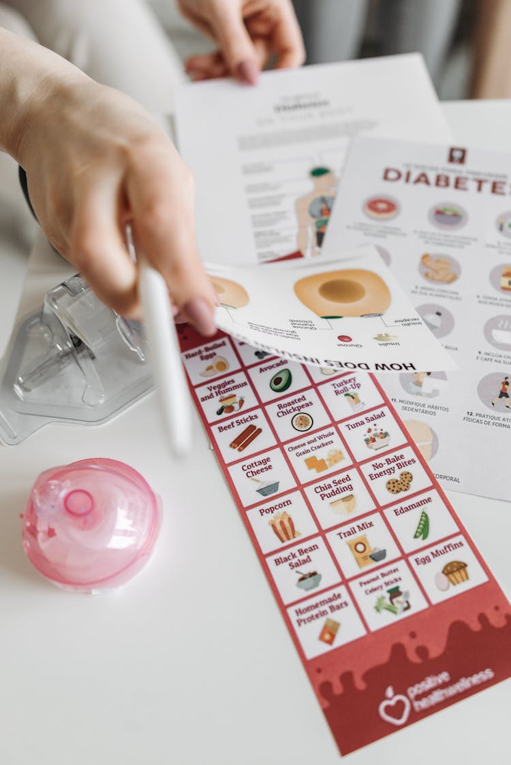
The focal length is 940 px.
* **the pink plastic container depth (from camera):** 53 cm
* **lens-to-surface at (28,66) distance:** 58 cm
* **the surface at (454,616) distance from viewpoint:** 53 cm
